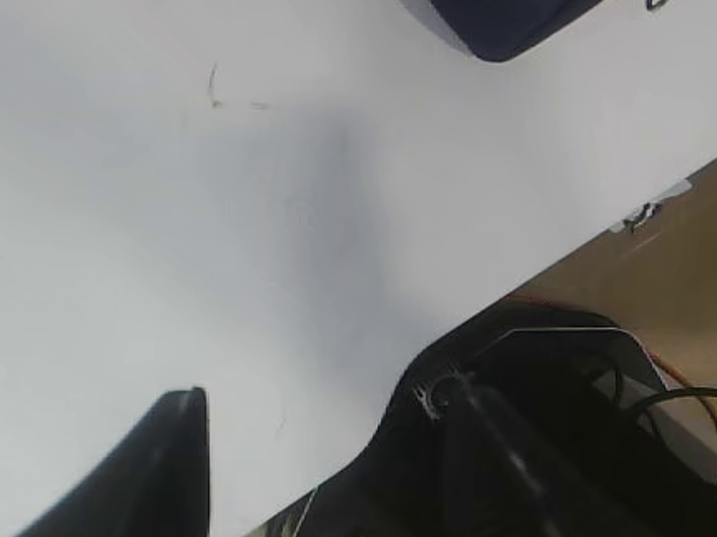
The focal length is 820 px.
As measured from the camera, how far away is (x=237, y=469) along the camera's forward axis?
36.8 centimetres

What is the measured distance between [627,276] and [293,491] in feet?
3.161

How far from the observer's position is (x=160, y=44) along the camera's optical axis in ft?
1.190

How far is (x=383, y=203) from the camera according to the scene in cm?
38.0

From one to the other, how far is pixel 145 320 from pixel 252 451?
0.076 m

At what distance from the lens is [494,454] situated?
0.319ft

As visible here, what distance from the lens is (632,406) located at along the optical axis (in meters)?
0.906

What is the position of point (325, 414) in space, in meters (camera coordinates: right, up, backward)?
(-0.015, -0.067, -0.375)

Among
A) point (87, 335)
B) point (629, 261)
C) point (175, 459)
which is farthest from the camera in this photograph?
point (629, 261)

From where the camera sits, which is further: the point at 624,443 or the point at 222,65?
the point at 624,443

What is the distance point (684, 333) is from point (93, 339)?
3.525 ft

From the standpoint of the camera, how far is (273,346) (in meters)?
0.370

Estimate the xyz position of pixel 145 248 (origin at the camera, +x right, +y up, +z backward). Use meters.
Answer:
(-0.095, 0.009, -0.360)

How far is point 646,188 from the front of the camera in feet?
1.326

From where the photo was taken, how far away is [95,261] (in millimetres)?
357

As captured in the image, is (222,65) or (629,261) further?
(629,261)

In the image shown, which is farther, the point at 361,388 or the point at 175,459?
the point at 361,388

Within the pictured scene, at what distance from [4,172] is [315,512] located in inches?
29.12

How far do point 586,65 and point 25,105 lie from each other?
26.2 cm

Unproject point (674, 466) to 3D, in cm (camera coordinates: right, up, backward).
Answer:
(28.2, -17.7, -76.4)

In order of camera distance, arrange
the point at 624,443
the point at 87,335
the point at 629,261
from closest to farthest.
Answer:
the point at 87,335 < the point at 624,443 < the point at 629,261

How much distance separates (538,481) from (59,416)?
30.4 centimetres

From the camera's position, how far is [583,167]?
39.8 centimetres
